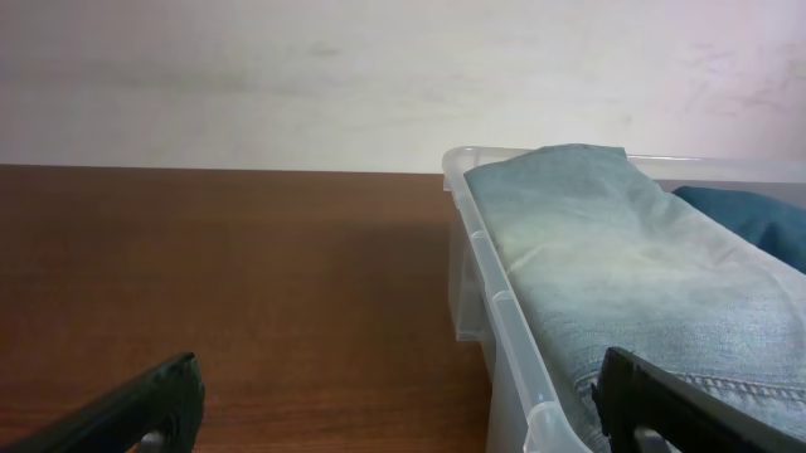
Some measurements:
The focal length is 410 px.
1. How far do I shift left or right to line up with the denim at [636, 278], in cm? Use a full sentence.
To be in line with the denim at [636, 278], the fingertips should slide 12.7 cm to the right.
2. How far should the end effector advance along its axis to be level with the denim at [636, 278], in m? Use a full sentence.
The gripper's remaining advance to be level with the denim at [636, 278] is 0.116 m.
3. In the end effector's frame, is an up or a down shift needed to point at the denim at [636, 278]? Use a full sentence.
To aim directly at the denim at [636, 278], the end effector must shift, in its own frame, down.
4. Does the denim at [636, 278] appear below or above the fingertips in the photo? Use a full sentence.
The denim at [636, 278] appears above the fingertips in the photo.
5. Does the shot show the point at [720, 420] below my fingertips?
Yes.
